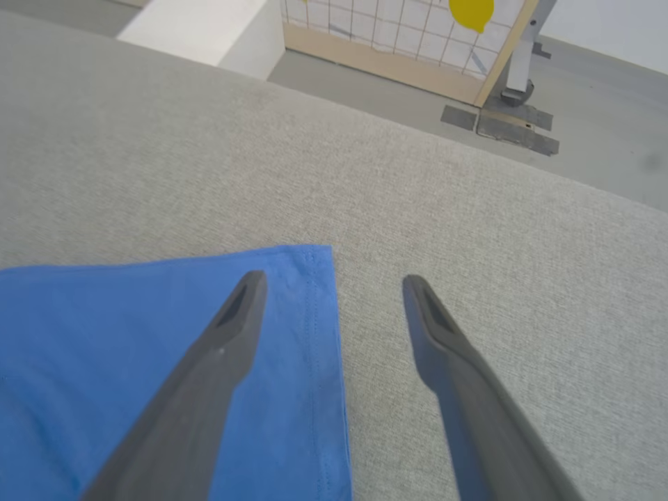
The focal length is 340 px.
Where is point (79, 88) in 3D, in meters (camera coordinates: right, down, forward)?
(-0.221, -0.142, 0.282)

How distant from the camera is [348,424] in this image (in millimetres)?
190

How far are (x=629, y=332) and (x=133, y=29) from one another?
0.857 m

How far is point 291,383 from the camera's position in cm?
19.5

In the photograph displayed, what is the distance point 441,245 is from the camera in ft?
0.790

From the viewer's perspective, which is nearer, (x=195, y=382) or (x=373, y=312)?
(x=195, y=382)

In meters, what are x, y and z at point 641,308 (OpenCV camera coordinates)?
(0.207, 0.039, 0.234)

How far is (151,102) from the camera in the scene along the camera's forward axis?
28.0 centimetres

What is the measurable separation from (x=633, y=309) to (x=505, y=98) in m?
0.652

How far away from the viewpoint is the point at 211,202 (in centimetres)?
24.0

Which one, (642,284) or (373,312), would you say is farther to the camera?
(642,284)

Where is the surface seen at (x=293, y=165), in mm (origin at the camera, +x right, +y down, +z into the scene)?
(-31, -65, 261)

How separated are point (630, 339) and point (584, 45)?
31.63 inches

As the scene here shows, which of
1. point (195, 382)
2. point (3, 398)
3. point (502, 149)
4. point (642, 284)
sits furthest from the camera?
point (502, 149)

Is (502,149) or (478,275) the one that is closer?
(478,275)

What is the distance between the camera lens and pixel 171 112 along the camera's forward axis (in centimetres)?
27.6

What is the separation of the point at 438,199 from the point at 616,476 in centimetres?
19.4

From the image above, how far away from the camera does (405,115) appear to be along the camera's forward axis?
75.5 cm

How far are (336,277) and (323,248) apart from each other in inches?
0.85

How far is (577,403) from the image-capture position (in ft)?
0.668

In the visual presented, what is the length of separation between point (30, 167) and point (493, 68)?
2.478 feet

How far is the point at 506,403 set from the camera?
6.6 centimetres

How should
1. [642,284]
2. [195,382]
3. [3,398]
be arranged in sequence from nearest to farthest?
1. [195,382]
2. [3,398]
3. [642,284]
